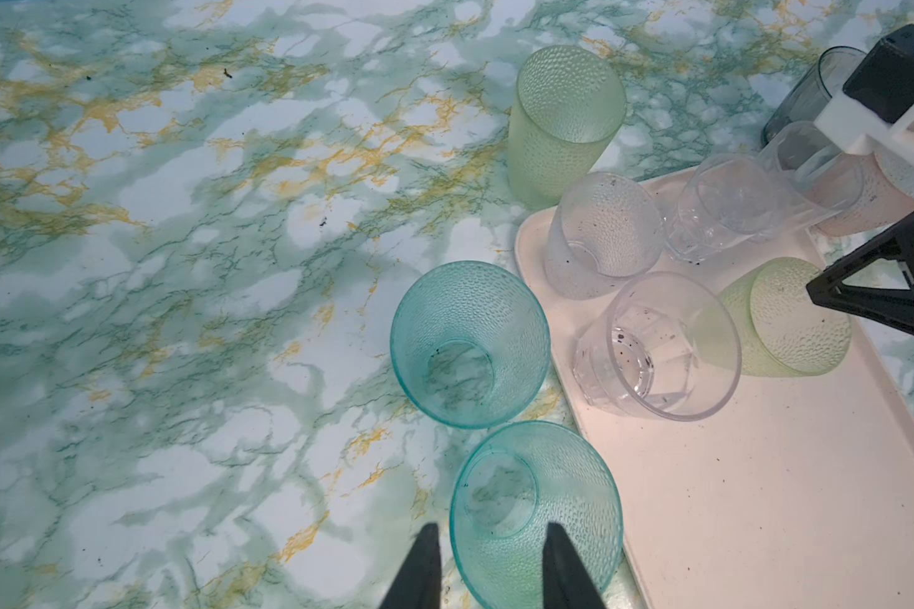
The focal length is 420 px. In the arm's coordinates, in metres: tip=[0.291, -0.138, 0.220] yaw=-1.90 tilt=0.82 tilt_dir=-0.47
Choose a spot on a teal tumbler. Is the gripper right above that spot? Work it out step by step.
Teal tumbler: pixel (470, 338)
Where the gripper would land: (454, 507)
Offset right in the picture ≈ 0.018 m
Offset up in the picture ≈ 0.101 m
Picture right, in the arm's axes = (cos(yaw), sin(yaw)) = (cos(-1.90), sin(-1.90)) = (-0.323, -0.946)
Picture up, in the arm's axes = (-sin(yaw), cos(yaw)) = (0.946, -0.323)
Move = offset right · picture right + offset up · picture up = 0.018 · (-0.323, -0.946) + 0.101 · (0.946, -0.323) = (0.090, -0.050) m
Goal = tip + move = (0.291, -0.138) + (0.090, -0.050) = (0.381, -0.188) m
Distance to move = √(0.090² + (-0.050)²) = 0.103 m
Lined up (within 0.02 m)? 0.103 ≥ 0.02, so no
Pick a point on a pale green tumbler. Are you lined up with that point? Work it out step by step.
Pale green tumbler: pixel (569, 94)
Where the gripper would land: (454, 507)
Offset right in the picture ≈ 0.073 m
Offset up in the picture ≈ 0.234 m
Picture right, in the arm's axes = (cos(yaw), sin(yaw)) = (cos(-1.90), sin(-1.90)) = (-0.323, -0.946)
Picture up, in the arm's axes = (-sin(yaw), cos(yaw)) = (0.946, -0.323)
Move = offset right · picture right + offset up · picture up = 0.073 · (-0.323, -0.946) + 0.234 · (0.946, -0.323) = (0.198, -0.145) m
Goal = tip + move = (0.291, -0.138) + (0.198, -0.145) = (0.489, -0.283) m
Distance to move = √(0.198² + (-0.145)²) = 0.245 m
Lined up (within 0.02 m)? 0.245 ≥ 0.02, so no
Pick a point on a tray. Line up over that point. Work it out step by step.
Tray: pixel (810, 556)
Where the gripper would land: (454, 507)
Offset right in the picture ≈ 0.270 m
Offset up in the picture ≈ -0.046 m
Picture right, in the arm's axes = (cos(yaw), sin(yaw)) = (cos(-1.90), sin(-1.90)) = (-0.323, -0.946)
Picture up, in the arm's axes = (-sin(yaw), cos(yaw)) = (0.946, -0.323)
Move = offset right · picture right + offset up · picture up = 0.270 · (-0.323, -0.946) + (-0.046) · (0.946, -0.323) = (-0.131, -0.241) m
Goal = tip + move = (0.291, -0.138) + (-0.131, -0.241) = (0.160, -0.379) m
Distance to move = √((-0.131)² + (-0.241)²) = 0.274 m
Lined up already (within 0.02 m)? 0.274 ≥ 0.02, so no
